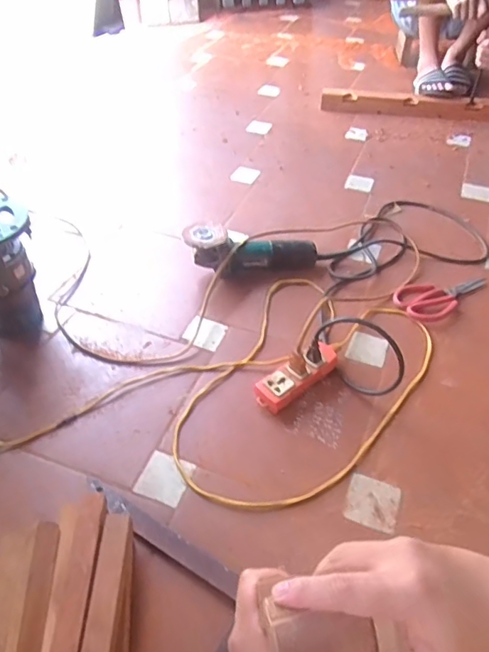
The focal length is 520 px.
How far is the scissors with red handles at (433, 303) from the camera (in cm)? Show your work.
Edges: (392, 294), (484, 287)
Actual span ≈ 19.3 cm
Span in the image = sqrt((484 - 392)^2 + (294 - 287)^2) = 92 px
Distance = focal length * actual span / span in the image = 520 * 19.3 / 92 = 109.1 cm
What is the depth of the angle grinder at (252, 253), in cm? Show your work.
Edges: (181, 235), (317, 260)
Actual span ≈ 29.7 cm
Span in the image = sqrt((317 - 181)^2 + (260 - 235)^2) = 138 px
Distance = focal length * actual span / span in the image = 520 * 29.7 / 138 = 111.9 cm
